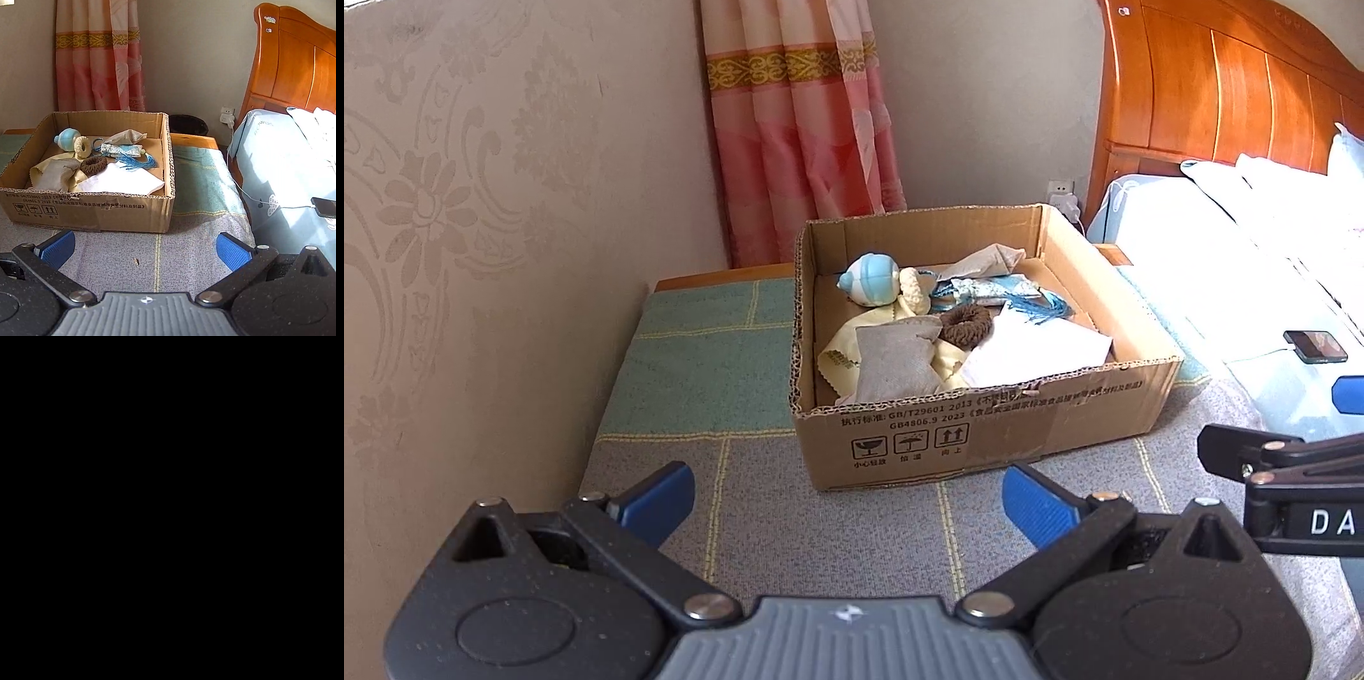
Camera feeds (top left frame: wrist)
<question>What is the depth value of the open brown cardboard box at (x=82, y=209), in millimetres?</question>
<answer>263 mm.</answer>
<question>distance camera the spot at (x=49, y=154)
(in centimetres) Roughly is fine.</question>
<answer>40 cm.</answer>
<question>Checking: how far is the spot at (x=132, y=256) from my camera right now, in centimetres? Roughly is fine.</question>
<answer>28 cm.</answer>
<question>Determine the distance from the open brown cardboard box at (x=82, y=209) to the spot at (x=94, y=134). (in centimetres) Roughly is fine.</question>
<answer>25 cm.</answer>
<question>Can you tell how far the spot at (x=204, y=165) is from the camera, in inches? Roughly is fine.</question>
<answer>18 in.</answer>
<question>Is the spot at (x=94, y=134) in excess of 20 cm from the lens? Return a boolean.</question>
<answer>True</answer>
